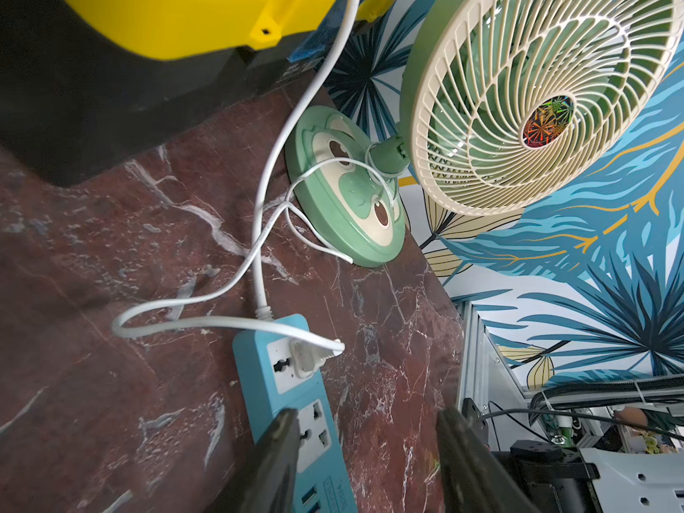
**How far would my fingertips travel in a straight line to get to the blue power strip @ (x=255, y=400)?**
About 139mm

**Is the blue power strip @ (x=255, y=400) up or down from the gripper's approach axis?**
Down

